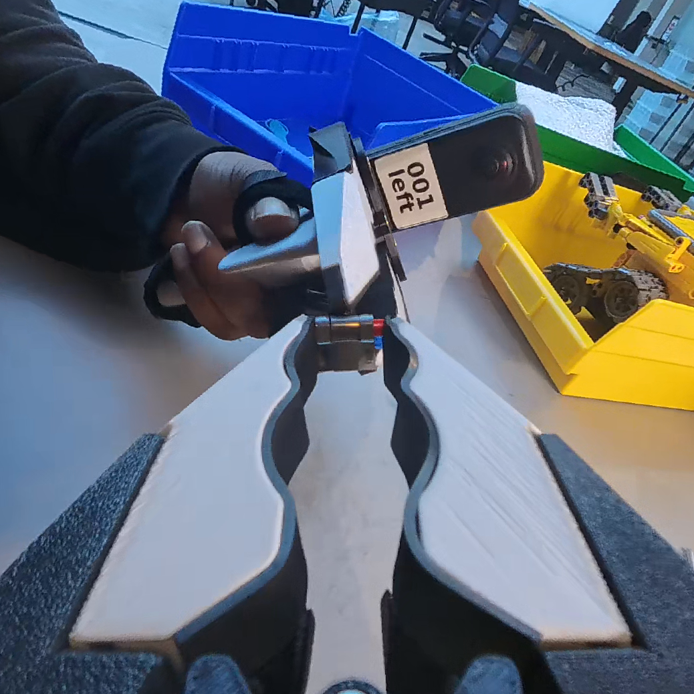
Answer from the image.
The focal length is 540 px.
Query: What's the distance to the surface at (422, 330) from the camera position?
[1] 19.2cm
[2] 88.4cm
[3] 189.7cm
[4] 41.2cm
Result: 4
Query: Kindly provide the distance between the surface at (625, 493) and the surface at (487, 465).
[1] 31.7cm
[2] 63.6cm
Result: 1
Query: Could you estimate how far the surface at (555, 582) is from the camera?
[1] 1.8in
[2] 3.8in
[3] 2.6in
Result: 3
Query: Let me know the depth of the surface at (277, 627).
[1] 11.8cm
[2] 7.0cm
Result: 2
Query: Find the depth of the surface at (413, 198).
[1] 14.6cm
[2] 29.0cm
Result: 2
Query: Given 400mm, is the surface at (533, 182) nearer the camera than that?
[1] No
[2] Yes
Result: 2
